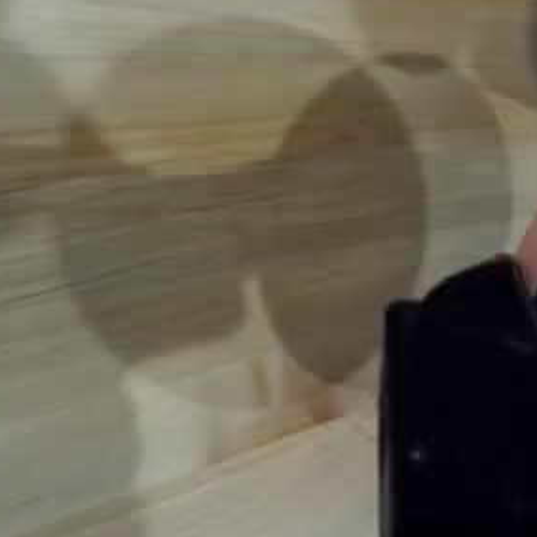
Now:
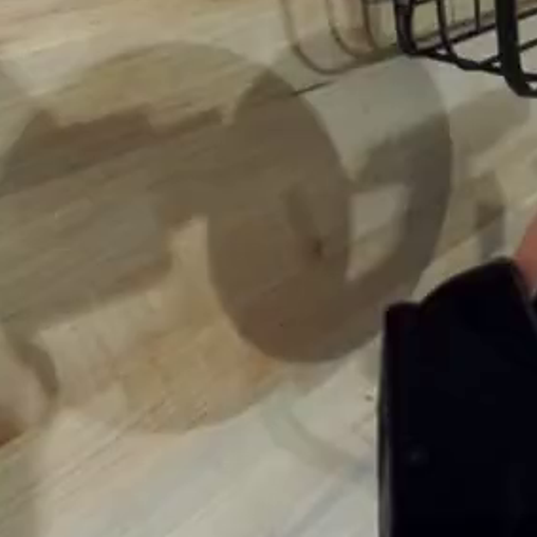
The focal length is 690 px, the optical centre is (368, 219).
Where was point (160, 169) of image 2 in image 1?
[458, 247]
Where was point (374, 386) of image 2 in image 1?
out of view
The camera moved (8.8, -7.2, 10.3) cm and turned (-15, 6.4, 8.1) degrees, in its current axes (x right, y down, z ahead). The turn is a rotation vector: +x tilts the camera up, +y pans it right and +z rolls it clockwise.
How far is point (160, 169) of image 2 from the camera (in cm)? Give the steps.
Same point in image 1: (458, 247)
Lens distortion: small
Corrected for the turn = (458, 247) rotated by (15, -6.4, -8.1) degrees = (372, 57)
Disparity in x = 372 − 160 = 212 px
Pixels from centre = 372 − 368 = 4 px
Depth = (focal length × move right − pixels from centre × move ahead) ÷ disparity = (690 × 8.8 − 4 × 10.3) ÷ 212 = (6072 − 41.2) ÷ 212 = 6030.8 ÷ 212 = 28.4 cm
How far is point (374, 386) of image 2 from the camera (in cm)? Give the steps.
Same point in image 1: out of view, so can't triangulate
Depth ≈ 42.6 cm
